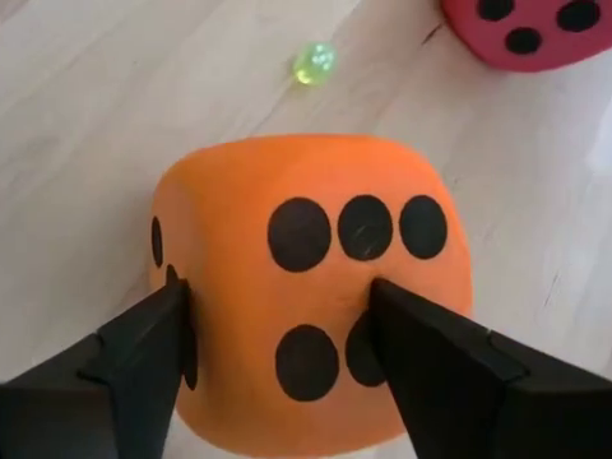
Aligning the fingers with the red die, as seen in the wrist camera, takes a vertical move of 0.073 metres up.
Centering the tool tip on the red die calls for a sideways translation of 0.130 metres right.
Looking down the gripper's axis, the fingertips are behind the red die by 0.126 metres.
